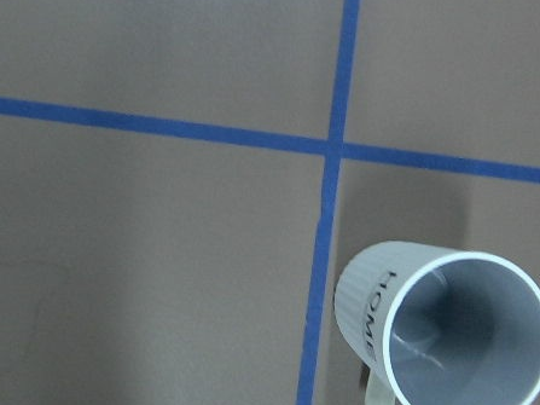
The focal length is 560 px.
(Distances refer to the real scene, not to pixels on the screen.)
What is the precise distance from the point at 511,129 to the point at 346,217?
4.76 inches

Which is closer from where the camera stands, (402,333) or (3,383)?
(3,383)

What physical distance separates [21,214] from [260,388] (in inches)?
7.04

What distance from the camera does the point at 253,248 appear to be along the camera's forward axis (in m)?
0.344

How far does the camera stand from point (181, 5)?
0.334m

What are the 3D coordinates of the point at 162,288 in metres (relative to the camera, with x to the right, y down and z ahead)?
(-0.065, 0.052, 0.336)

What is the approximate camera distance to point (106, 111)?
1.078 feet

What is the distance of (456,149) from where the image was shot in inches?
14.24

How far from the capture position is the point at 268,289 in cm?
34.6

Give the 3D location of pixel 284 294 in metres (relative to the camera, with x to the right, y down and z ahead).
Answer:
(0.009, 0.057, 0.347)

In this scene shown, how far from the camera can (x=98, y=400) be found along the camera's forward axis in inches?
13.04

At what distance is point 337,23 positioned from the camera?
34.8 cm

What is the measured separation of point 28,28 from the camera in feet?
1.051

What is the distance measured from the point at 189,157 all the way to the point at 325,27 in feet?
0.384

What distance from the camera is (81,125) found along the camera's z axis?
1.071 ft

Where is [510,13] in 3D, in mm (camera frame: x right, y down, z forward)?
(153, -120, 365)

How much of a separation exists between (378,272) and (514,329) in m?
0.077

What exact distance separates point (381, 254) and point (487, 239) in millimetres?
89

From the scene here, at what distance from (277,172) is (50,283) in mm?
152

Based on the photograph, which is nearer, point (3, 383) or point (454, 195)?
point (3, 383)

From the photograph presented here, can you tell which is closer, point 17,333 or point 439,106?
point 17,333
